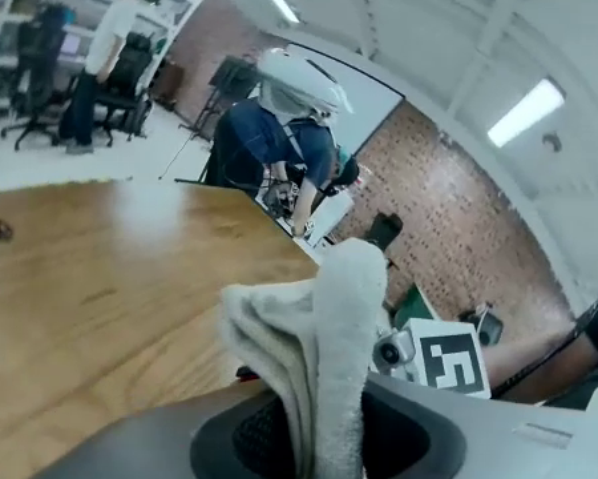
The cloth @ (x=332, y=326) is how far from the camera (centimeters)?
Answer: It's 7.3 cm away.
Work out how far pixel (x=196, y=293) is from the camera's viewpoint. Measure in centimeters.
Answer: About 29.5 cm from the camera.
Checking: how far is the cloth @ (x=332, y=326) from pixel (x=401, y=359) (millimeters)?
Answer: 115 mm
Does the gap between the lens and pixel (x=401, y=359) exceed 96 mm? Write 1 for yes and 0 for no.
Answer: 1
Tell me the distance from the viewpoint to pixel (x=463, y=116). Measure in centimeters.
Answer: Pixel (x=463, y=116) sits about 222.2 cm away.
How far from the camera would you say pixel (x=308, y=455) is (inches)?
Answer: Roughly 2.6 in from the viewpoint.
